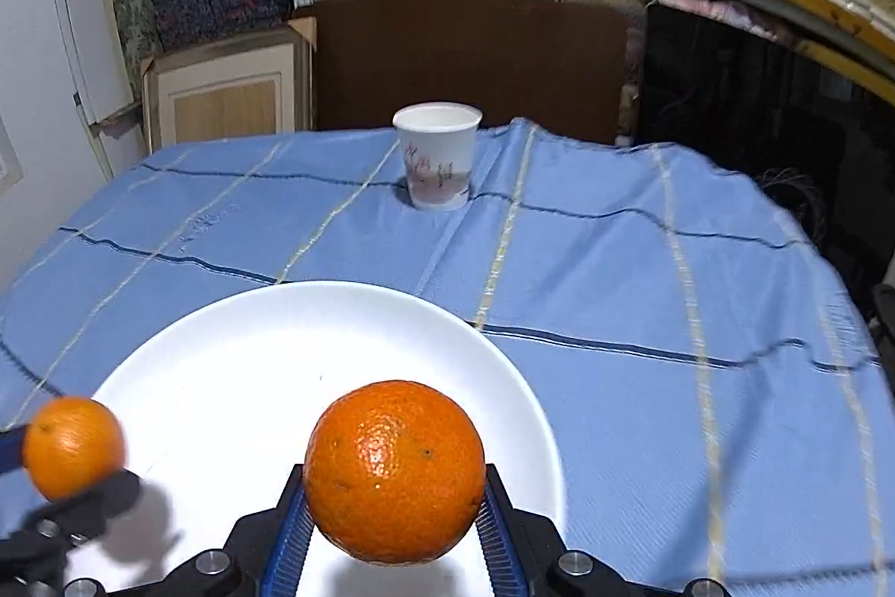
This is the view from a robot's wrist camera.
is the mandarin at <395, 456> over 0.08 meters wide
Reply YES or NO.
NO
How far does the bare white round plate at <222, 399> lie from the point of view of this shot, in m? Digits only.
0.258
Measure the straight-line distance from the bare white round plate at <222, 399> to the cup at <437, 133>. Use m. Digits only.
0.256
